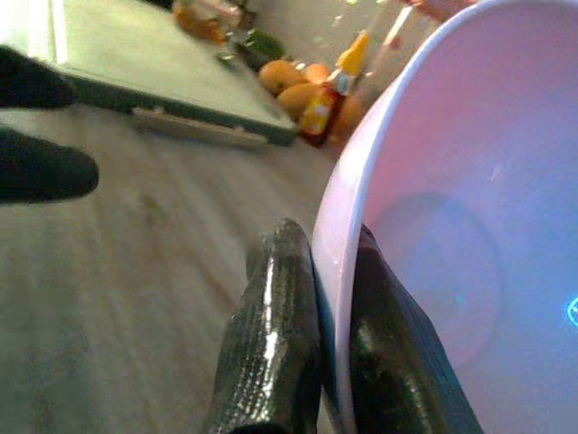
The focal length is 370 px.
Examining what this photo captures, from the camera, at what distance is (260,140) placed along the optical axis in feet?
1.339

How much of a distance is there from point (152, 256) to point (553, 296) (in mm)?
196

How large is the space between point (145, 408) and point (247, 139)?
0.962 feet

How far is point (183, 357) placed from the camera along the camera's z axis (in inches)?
6.89

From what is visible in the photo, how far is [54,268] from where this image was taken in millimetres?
180

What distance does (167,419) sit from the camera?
151mm

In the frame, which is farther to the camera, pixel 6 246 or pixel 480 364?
pixel 6 246

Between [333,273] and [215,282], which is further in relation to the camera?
[215,282]

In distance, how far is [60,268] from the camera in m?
0.181

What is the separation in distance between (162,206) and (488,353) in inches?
8.09

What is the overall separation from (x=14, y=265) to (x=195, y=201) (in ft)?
0.395

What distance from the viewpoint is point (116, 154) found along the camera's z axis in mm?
273

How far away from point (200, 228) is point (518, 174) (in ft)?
0.612

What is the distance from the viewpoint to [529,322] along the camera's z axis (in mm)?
143

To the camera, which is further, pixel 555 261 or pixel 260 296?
pixel 555 261

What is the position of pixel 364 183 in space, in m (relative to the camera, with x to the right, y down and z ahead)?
(0.013, -0.005, 0.062)

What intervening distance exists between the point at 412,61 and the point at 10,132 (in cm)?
12.1

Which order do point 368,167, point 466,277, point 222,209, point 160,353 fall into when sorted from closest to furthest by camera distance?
1. point 368,167
2. point 466,277
3. point 160,353
4. point 222,209

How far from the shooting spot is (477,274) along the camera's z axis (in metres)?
0.140

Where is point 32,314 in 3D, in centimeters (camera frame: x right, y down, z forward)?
(-11.3, 4.5, 15.9)

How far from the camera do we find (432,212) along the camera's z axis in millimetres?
130

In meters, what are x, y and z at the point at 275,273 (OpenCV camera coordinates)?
(-0.002, 0.011, 0.066)

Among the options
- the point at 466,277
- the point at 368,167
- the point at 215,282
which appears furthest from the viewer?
the point at 215,282
